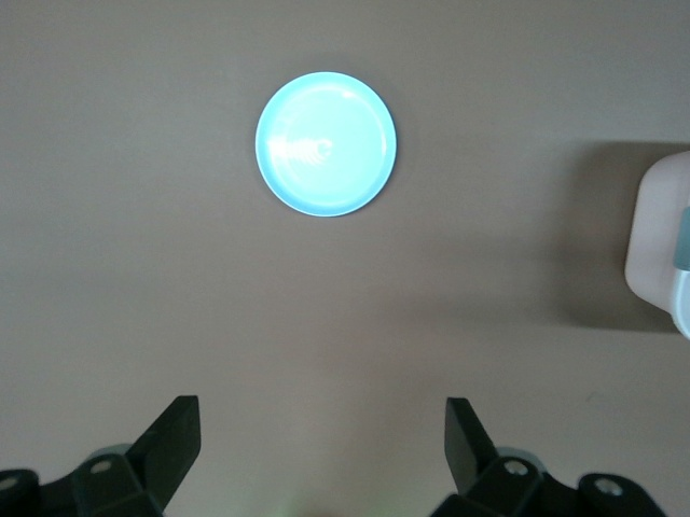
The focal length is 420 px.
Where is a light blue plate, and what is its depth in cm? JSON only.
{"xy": [326, 144], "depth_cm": 56.1}
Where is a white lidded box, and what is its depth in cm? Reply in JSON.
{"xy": [660, 242], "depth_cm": 48.4}
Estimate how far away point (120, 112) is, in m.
0.572
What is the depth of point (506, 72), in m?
0.539
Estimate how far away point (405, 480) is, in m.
0.653
